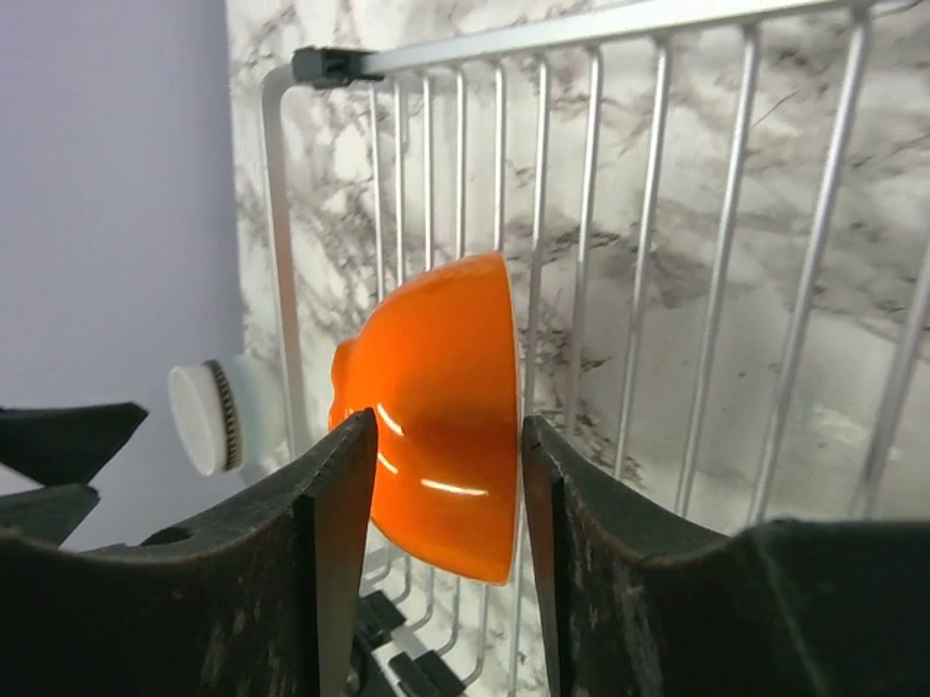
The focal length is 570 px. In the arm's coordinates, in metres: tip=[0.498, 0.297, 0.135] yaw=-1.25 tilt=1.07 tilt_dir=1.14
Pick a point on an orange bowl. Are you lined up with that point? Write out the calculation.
Orange bowl: pixel (430, 362)
Where the gripper would land if lowered vertically: (463, 422)
Offset right in the image ≈ -0.013 m
Offset up in the image ≈ 0.015 m
Image right, in the arm's axes = (cos(yaw), sin(yaw)) = (cos(-1.25), sin(-1.25)) = (0.315, -0.949)
Image up, in the arm's axes = (-sin(yaw), cos(yaw)) = (0.949, 0.315)
Move = offset right × image right + offset up × image up = -0.013 × (0.315, -0.949) + 0.015 × (0.949, 0.315) = (0.010, 0.017) m
Target = tip + move = (0.498, 0.297) + (0.010, 0.017) = (0.508, 0.314) m
Distance to move = √(0.010² + 0.017²) = 0.01972 m
Lined up (within 0.02 m)? 0.01972 < 0.02, so yes
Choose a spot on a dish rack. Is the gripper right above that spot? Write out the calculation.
Dish rack: pixel (515, 628)
Where the gripper would land if lowered vertically: (463, 422)
Offset right in the image ≈ -0.111 m, ignoring height (the point only appears right of the landing spot because of the viewpoint)
Offset up in the image ≈ -0.189 m
Image right, in the arm's axes = (cos(yaw), sin(yaw)) = (cos(-1.25), sin(-1.25)) = (0.315, -0.949)
Image up, in the arm's axes = (-sin(yaw), cos(yaw)) = (0.949, 0.315)
Move = offset right × image right + offset up × image up = -0.111 × (0.315, -0.949) + (-0.189) × (0.949, 0.315) = (-0.214, 0.046) m
Target = tip + move = (0.498, 0.297) + (-0.214, 0.046) = (0.284, 0.343) m
Distance to move = √((-0.214)² + 0.046²) = 0.219 m
Lined up (within 0.02 m)? 0.219 ≥ 0.02, so no
